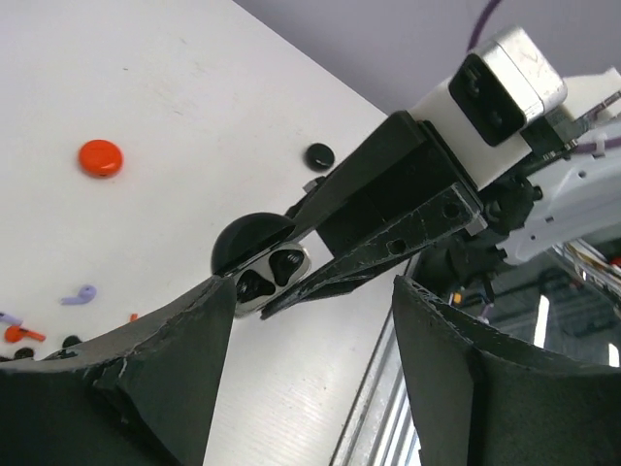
Only counting the approach direction, the lavender earbud at (87,291) is forward of the fingertip plane by 12.7 cm.
With the gripper as reference, the lavender earbud at (87,291) sits to the left.
